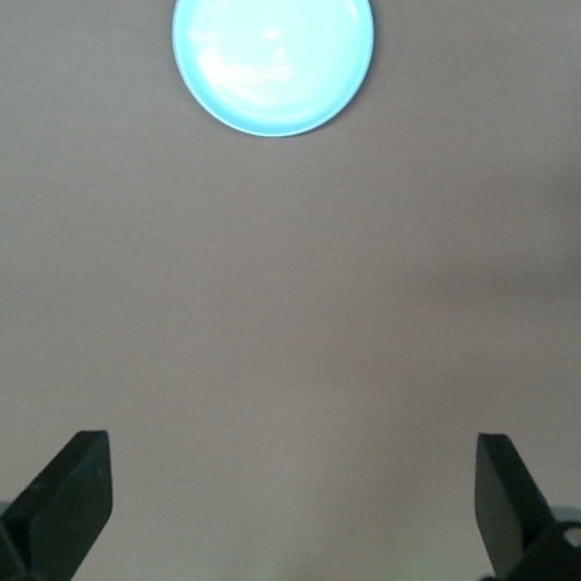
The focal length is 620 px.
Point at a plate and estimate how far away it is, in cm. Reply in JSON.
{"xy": [271, 12], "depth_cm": 58.1}
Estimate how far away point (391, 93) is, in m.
0.593
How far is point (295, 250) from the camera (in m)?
0.627
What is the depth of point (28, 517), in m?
0.114
